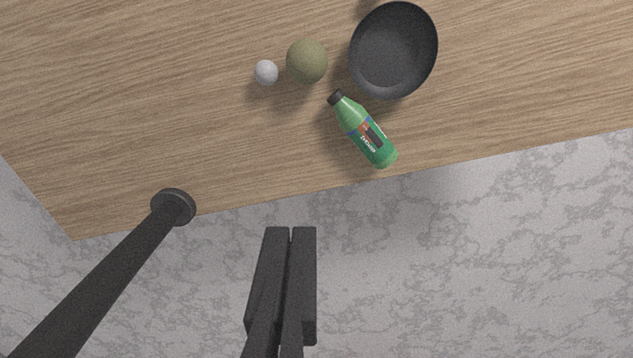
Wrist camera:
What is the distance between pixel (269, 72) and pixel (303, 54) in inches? 2.7 inches
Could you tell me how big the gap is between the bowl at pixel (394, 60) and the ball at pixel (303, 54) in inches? 1.2 inches
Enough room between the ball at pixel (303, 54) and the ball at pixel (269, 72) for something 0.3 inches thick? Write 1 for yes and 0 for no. 1
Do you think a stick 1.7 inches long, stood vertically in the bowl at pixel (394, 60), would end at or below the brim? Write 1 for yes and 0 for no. 0
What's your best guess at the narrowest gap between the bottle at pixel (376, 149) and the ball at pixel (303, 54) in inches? 1.3 inches
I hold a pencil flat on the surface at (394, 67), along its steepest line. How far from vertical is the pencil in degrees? 90°
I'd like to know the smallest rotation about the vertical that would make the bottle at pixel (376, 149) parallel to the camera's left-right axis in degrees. 49°
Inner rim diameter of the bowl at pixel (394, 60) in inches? 5.3 inches
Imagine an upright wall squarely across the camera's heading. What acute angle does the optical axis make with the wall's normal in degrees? 64°
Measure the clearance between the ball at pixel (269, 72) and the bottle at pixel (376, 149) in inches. 3.5 inches
